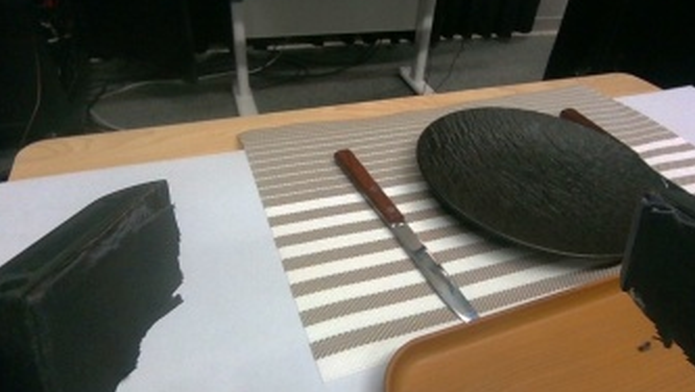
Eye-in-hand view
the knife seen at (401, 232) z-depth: 0.33 meters.
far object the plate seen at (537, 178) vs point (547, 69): Point (547, 69).
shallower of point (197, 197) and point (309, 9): Point (197, 197).
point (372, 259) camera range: 0.32 meters.
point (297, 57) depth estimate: 2.19 meters.
